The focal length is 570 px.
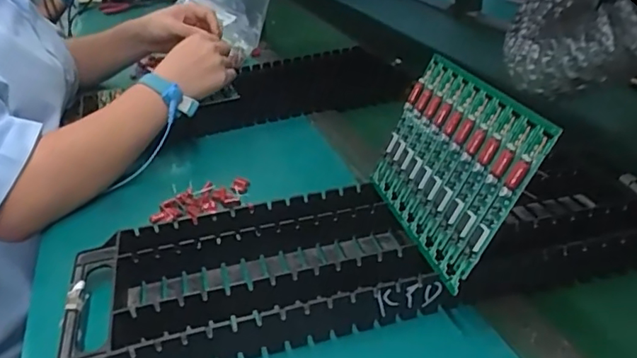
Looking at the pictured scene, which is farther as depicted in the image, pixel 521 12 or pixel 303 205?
pixel 521 12

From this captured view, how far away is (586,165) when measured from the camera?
0.489 metres

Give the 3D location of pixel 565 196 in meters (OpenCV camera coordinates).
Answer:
(0.219, 0.015, 0.504)

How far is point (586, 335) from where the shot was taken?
0.365m

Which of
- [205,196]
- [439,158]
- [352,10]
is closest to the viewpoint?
[439,158]

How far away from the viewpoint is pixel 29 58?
1.954 ft

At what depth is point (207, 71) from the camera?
0.662 metres

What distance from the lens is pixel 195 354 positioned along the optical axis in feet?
1.172

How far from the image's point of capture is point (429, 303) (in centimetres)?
38.8

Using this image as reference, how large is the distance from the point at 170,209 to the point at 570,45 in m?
0.411

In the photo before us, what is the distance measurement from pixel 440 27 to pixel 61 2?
106.5cm

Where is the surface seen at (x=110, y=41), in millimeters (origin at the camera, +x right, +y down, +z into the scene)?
(-293, -194, 797)

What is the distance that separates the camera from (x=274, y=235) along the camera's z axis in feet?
1.469

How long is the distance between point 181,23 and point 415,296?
0.536 m

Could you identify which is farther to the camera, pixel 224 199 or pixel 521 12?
pixel 521 12

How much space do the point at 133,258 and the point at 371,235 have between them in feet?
0.619

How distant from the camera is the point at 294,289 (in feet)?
1.293

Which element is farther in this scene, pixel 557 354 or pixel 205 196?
pixel 205 196

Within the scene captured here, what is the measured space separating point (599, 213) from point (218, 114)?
1.433ft

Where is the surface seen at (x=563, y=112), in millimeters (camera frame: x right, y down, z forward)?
(261, -71, 604)

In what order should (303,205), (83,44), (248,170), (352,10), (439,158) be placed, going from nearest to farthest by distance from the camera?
1. (439,158)
2. (303,205)
3. (248,170)
4. (83,44)
5. (352,10)

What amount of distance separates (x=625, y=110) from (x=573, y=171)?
217mm

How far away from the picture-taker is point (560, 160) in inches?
19.29
